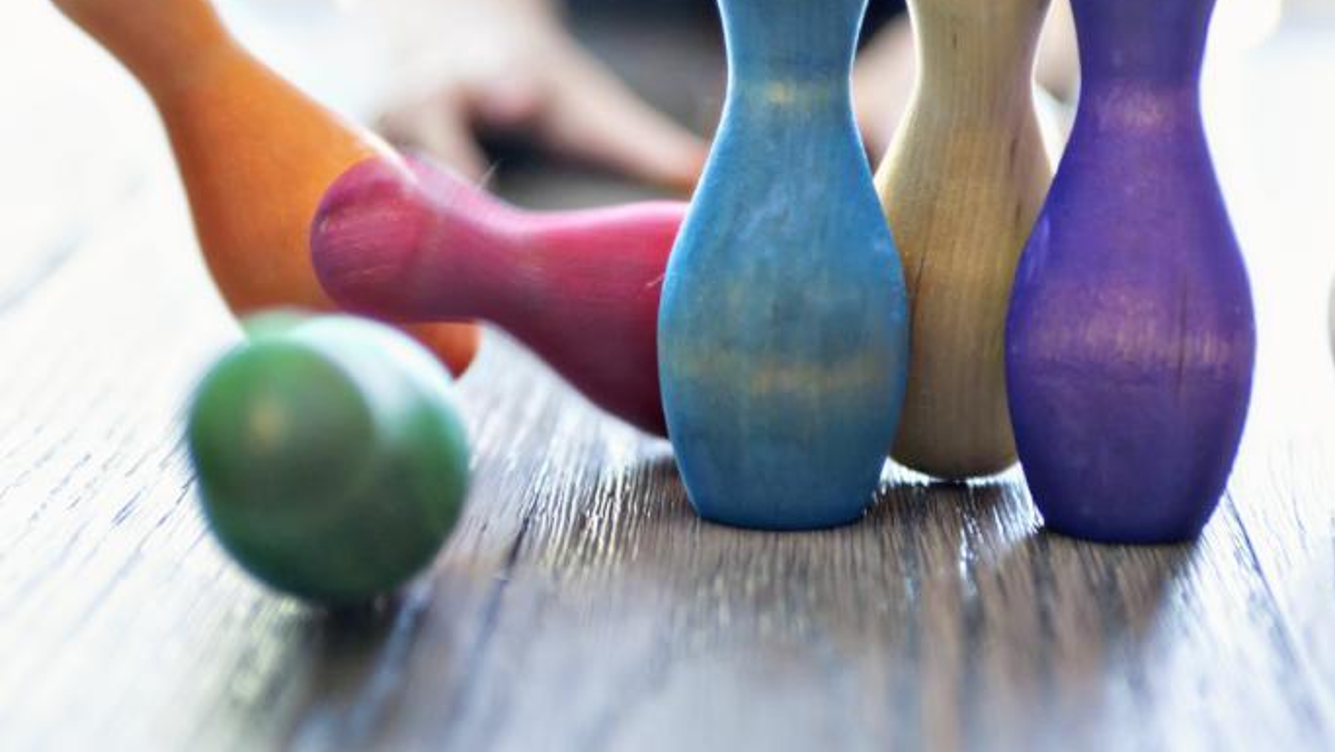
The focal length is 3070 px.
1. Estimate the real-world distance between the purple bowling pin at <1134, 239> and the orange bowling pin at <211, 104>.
About 0.182 m.
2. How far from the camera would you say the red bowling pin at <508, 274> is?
Estimated at 0.552 m.
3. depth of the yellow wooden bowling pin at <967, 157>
Around 0.550 m.
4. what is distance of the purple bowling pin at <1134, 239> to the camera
That's 0.519 m.
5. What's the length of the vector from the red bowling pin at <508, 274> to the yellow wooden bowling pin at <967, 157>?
About 0.085 m apart.
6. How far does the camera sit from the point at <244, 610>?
0.489 m.
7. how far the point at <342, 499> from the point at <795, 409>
My estimate is 0.088 m.
